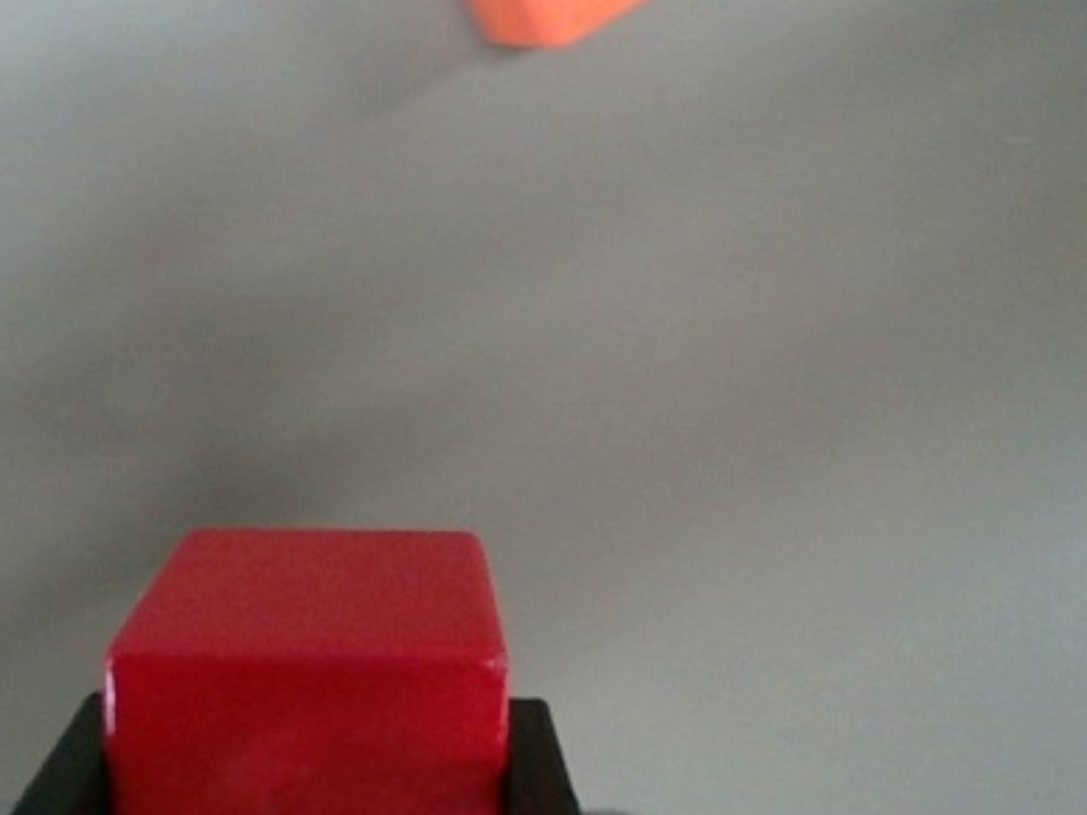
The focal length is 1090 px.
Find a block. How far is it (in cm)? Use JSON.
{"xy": [307, 687], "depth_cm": 13.0}
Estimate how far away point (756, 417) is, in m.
0.403
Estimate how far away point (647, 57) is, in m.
0.353
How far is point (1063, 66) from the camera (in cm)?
39.8
